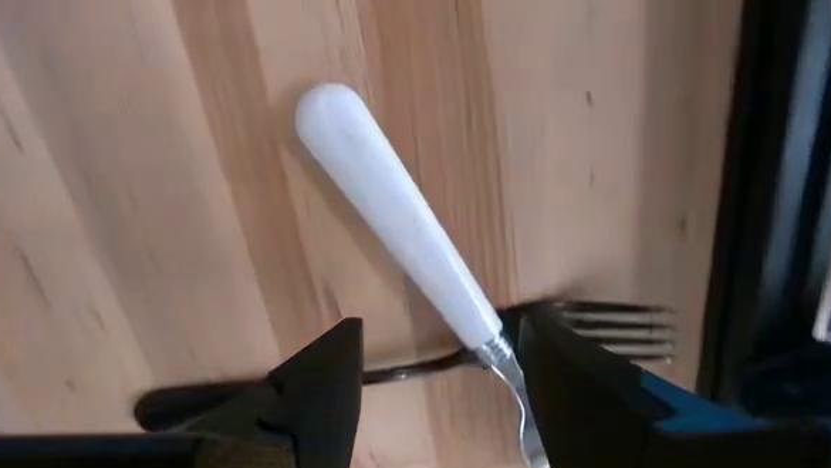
what's the side-to-side gap from the fingers to the white-handled fork @ 398,214 left: 0.4 inches
Tell me whether the black fork @ 419,371 is above or below the gripper axis in the wrist view, and how far. down: 1.4 inches
Looking through the gripper camera, what's the vertical distance between the gripper's aim line and the white-handled fork @ 398,214? up: 0.8 inches
In the approach direction, what's the distance between the fingertips and the black fork @ 419,371? about 1.4 inches
